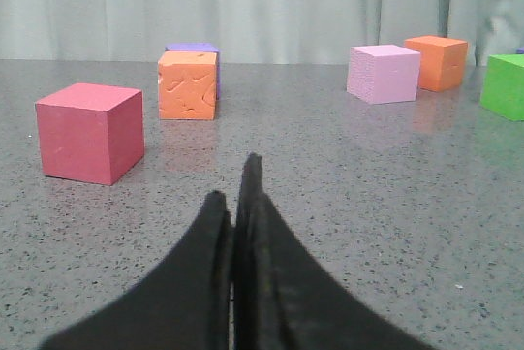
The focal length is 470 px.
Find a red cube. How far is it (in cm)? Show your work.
Pixel: (90, 124)
Opposite edges: (39, 134), (143, 134)
Size in the image = 143 − 39 = 104 px
Actual size ≈ 8.2 cm
Distance = focal length × actual size ÷ size in the image = 470 × 8.2 ÷ 104 = 37.1 cm
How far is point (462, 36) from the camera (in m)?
0.77
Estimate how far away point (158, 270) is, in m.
0.08
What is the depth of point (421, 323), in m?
0.23
